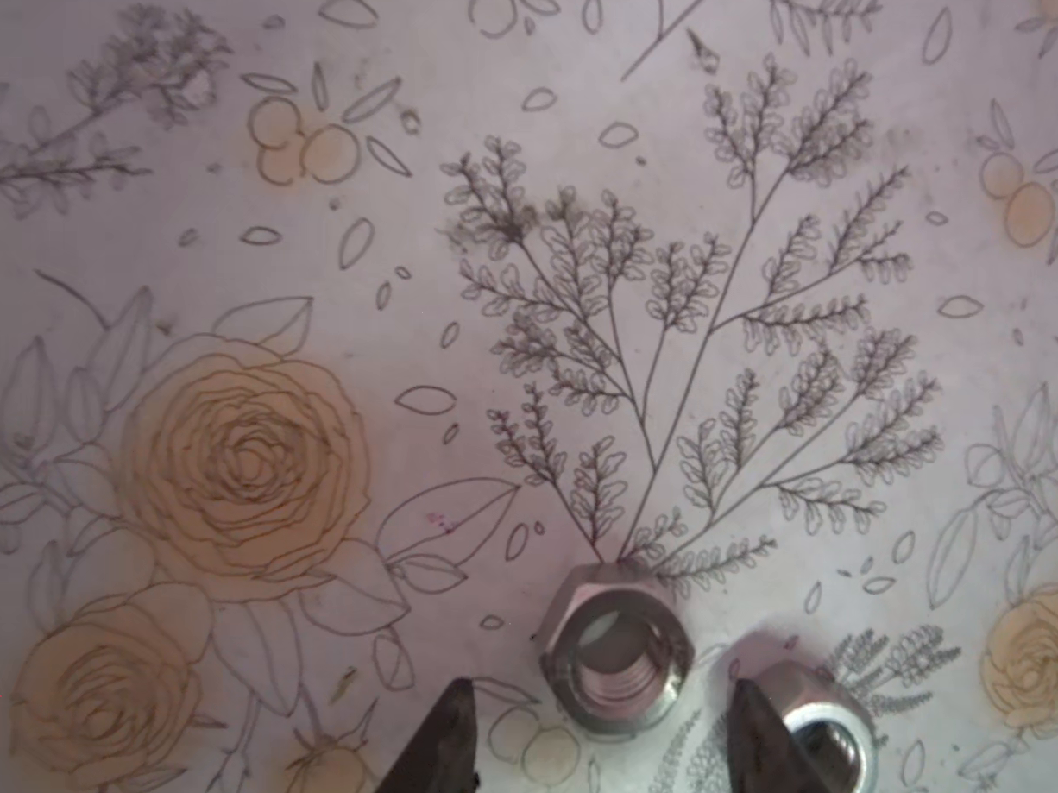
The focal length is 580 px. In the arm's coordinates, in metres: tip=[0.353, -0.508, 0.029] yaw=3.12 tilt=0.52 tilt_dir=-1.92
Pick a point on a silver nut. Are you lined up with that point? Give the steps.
Silver nut: pixel (616, 666)
Spot straight below the gripper: (603, 678)
Offset right in the picture: about 0.002 m
Offset up in the picture: about 0.001 m
Picture right, in the arm's axes = (cos(yaw), sin(yaw)) = (cos(3.12), sin(3.12)) = (-1.000, 0.022)
Picture up, in the arm's axes = (-sin(yaw), cos(yaw)) = (-0.022, -1.000)
Move = offset right * picture right + offset up * picture up = 0.002 * (-1.000, 0.022) + 0.001 * (-0.022, -1.000) = (-0.002, -0.001) m
New position = tip + move = (0.353, -0.508) + (-0.002, -0.001) = (0.351, -0.509) m
Distance to move = sqrt((-0.002)^2 + (-0.001)^2) = 0.002 m
Lined up (within 0.02 m)? 0.002 < 0.02, so yes
